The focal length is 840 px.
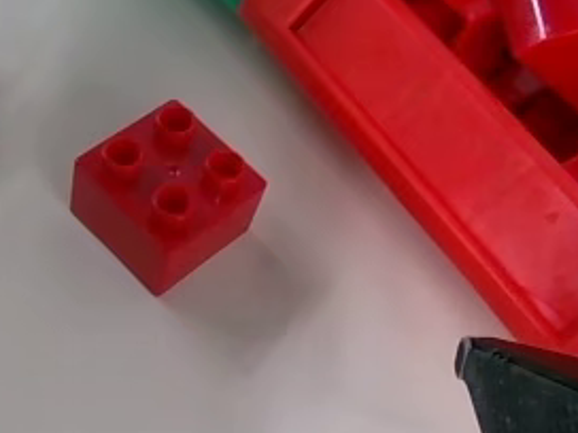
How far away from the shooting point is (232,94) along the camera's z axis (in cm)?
22.7

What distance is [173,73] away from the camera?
0.227 metres

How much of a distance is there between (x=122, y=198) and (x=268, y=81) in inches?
2.69

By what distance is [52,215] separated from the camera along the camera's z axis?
7.58 inches

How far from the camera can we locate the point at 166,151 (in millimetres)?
189

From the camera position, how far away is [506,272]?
193 mm

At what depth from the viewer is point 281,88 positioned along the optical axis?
0.763ft

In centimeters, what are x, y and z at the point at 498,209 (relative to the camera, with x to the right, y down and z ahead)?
(4.5, -0.1, 19.4)

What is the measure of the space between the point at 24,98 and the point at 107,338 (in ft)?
0.233

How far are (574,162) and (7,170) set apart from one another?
0.419ft

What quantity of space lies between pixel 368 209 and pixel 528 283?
0.142ft

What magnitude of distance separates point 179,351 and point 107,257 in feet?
0.093

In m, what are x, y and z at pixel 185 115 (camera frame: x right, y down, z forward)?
(-0.023, -0.023, 0.190)

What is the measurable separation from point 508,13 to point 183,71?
0.080m

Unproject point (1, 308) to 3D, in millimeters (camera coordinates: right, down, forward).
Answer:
(-63, 20, 176)

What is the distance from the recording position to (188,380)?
0.582 feet

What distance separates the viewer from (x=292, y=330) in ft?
0.626

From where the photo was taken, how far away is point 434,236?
202mm
